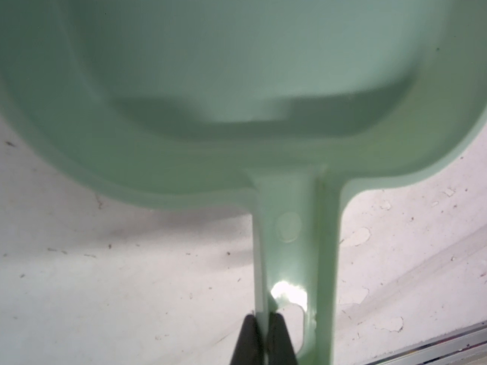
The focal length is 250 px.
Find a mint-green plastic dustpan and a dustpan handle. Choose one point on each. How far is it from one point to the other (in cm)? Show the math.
Mint-green plastic dustpan: at (193, 84), depth ≈ 8.2 cm
Dustpan handle: at (297, 211), depth ≈ 8.3 cm
Offset across the image ≈ 5.1 cm
Depth offset = 8.3 − 8.2 = 0.1 cm
Straight-line distance = √(offset across the image² + depth offset²) = √(5.1² + 0.1²) = 5.1 cm
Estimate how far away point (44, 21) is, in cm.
6.6
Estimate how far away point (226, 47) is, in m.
0.08
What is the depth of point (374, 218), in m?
0.14
